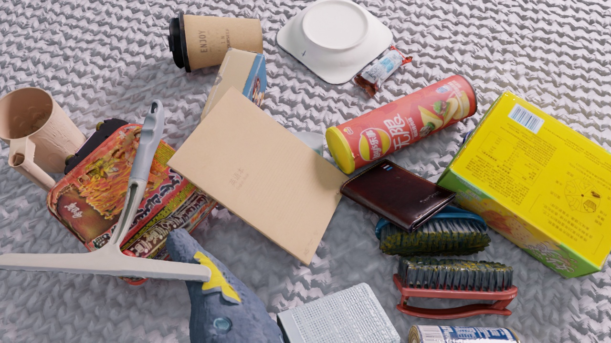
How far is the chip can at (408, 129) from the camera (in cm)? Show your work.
Opposite edges: (331, 154), (475, 92)
Real size parallel to the image plane ≈ 22.6 cm
Apparent size = √((475 − 331)² + (154 − 92)²) = 157 px
Focal length ≈ 440 px
Distance = focal length × real size ÷ apparent size = 440 × 22.6 ÷ 157 = 63.3 cm
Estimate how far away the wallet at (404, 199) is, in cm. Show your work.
Opposite edges: (340, 188), (455, 195)
Real size parallel to the image plane ≈ 15.2 cm
Apparent size = √((455 − 340)² + (195 − 188)²) = 115 px
Distance = focal length × real size ÷ apparent size = 440 × 15.2 ÷ 115 = 58.2 cm
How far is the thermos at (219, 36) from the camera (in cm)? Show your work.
Opposite edges: (168, 40), (262, 47)
Real size parallel to the image plane ≈ 15.2 cm
Apparent size = √((262 − 168)² + (47 − 40)²) = 94 px
Distance = focal length × real size ÷ apparent size = 440 × 15.2 ÷ 94 = 71.1 cm
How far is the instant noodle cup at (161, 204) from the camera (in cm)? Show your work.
Opposite edges: (86, 139), (191, 232)
Real size parallel to the image plane ≈ 18.5 cm
Apparent size = √((191 − 86)² + (232 − 139)²) = 140 px
Distance = focal length × real size ÷ apparent size = 440 × 18.5 ÷ 140 = 58.1 cm
